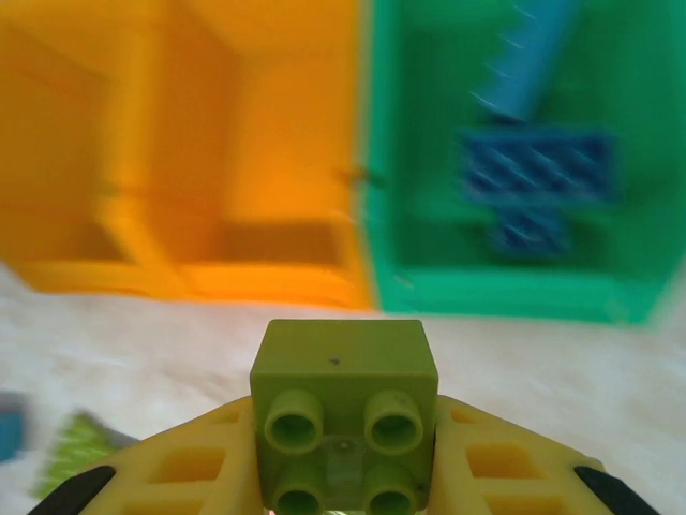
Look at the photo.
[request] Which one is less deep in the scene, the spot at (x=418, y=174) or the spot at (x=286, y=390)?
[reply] I'd say the spot at (x=286, y=390).
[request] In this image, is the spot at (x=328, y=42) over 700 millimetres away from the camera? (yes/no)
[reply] no
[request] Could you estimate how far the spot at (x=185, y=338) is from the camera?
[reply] About 283 millimetres.
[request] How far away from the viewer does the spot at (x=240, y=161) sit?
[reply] The spot at (x=240, y=161) sits about 279 millimetres away.
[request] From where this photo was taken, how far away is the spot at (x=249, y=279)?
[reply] 226 millimetres or so.
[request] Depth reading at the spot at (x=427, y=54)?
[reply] That's 249 millimetres.
